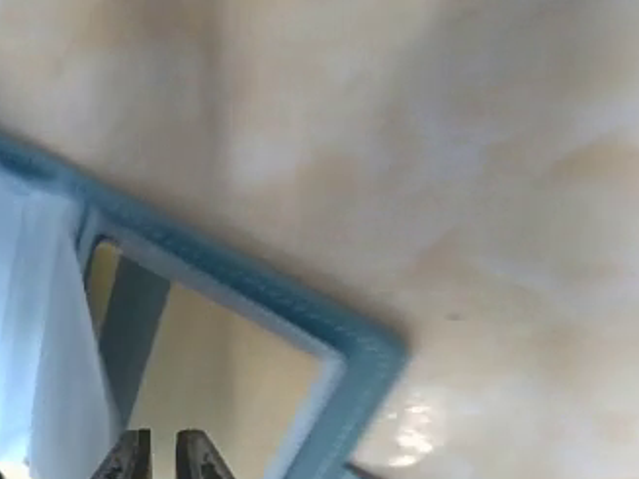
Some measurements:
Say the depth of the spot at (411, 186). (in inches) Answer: About 6.2 in from the camera.
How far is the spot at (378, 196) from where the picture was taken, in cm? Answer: It's 16.1 cm away.
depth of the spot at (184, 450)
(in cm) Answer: That's 12.7 cm.
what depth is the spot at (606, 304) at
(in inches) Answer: It's roughly 6.2 in from the lens.
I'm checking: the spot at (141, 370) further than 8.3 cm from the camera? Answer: yes
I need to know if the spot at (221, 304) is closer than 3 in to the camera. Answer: no
